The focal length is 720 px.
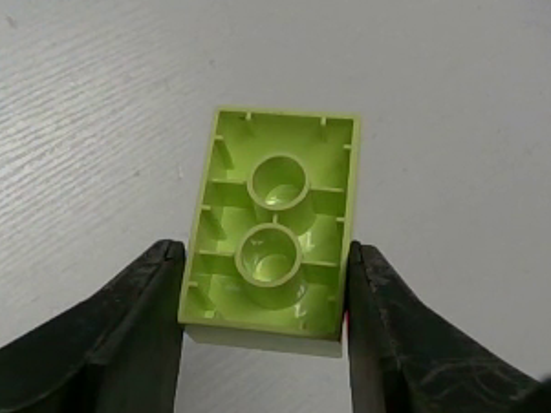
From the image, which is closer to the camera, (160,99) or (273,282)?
(273,282)

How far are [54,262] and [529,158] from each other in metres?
0.255

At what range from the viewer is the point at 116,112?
0.321 metres

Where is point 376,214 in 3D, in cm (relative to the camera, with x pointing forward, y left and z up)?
(35.6, -5.0, -0.4)

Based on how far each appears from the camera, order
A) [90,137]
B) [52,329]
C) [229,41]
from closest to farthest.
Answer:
[52,329], [90,137], [229,41]

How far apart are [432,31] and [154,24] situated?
15.1cm

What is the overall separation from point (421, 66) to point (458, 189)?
0.068 metres

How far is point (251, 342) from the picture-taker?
145 mm

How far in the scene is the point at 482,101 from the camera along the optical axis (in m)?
0.388

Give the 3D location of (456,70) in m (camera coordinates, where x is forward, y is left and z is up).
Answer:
(0.386, -0.099, 0.074)

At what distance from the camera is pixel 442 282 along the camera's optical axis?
1.188 ft

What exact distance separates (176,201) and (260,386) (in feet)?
0.297

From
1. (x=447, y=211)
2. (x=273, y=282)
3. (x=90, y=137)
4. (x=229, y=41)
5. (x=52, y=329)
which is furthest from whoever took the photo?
(x=447, y=211)

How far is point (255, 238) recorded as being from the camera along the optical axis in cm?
14.1

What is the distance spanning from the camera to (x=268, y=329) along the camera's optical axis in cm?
13.5

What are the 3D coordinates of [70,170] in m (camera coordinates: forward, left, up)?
(0.311, 0.088, 0.016)

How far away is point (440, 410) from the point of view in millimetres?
65

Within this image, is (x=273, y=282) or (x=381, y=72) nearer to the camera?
(x=273, y=282)

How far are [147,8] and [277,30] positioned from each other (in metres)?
0.064

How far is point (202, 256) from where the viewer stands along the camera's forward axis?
14.2 centimetres

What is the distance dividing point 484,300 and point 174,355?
267mm

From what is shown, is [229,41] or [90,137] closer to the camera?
[90,137]

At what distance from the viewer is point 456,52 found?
388 millimetres
